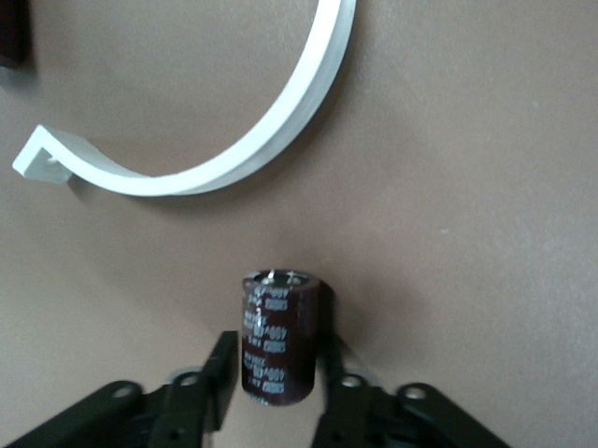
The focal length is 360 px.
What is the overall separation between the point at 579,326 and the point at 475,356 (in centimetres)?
3.7

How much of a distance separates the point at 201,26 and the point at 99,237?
0.11 metres

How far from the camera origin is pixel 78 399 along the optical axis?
20.4 centimetres

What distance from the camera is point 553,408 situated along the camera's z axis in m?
0.13

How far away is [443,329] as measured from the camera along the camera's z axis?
0.14 metres

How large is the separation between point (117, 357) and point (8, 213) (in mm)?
103

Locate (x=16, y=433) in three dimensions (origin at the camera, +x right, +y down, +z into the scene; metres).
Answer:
(-0.176, 0.127, 0.222)

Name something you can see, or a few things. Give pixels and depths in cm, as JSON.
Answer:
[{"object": "electrolytic capacitor", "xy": [279, 337], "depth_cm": 12.6}]

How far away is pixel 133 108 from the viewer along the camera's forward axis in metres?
0.17

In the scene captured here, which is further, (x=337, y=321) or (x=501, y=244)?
(x=337, y=321)

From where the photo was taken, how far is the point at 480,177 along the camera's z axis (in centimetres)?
13.0

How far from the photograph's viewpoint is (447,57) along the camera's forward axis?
128 mm

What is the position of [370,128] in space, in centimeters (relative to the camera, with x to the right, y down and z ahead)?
(2.6, -3.8, 13.9)

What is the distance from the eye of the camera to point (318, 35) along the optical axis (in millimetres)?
117

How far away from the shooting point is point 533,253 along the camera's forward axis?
0.13m

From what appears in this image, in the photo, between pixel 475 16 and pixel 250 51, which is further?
pixel 250 51

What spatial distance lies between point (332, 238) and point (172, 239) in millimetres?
77

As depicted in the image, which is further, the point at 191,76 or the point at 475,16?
the point at 191,76
